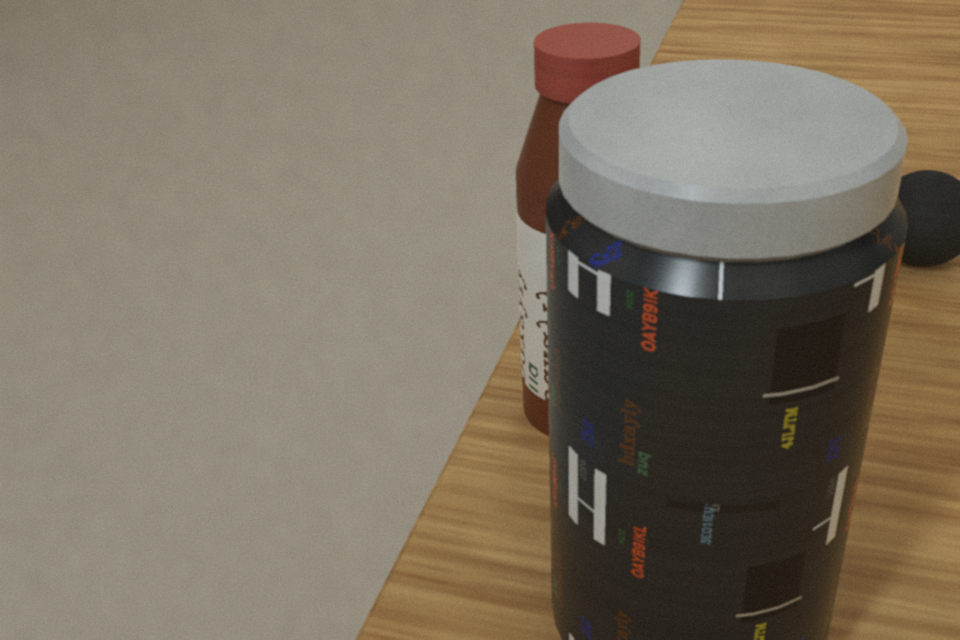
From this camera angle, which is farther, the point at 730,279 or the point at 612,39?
the point at 612,39

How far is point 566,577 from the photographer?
0.871ft

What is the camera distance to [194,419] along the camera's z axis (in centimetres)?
163.8

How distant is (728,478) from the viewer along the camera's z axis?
0.717ft

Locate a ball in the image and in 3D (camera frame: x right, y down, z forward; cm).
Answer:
(930, 217), at (17.3, -3.9, 41.4)

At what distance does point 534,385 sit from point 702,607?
0.414 feet

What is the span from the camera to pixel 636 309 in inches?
8.02

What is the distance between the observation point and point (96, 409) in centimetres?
167.0

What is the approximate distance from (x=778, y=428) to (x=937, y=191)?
24.6 cm

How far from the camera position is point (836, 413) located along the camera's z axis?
21.6 centimetres

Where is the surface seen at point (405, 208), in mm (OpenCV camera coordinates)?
(-151, -226, 2183)

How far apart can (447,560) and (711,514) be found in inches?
4.43

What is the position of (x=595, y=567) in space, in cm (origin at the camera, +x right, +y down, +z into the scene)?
(2.7, 5.7, 25.0)

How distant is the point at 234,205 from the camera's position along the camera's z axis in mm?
2230

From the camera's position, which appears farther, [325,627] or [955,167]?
[325,627]

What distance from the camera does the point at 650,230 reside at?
19.7 centimetres

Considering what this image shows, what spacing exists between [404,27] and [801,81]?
302.5 cm

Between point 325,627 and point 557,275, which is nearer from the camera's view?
point 557,275
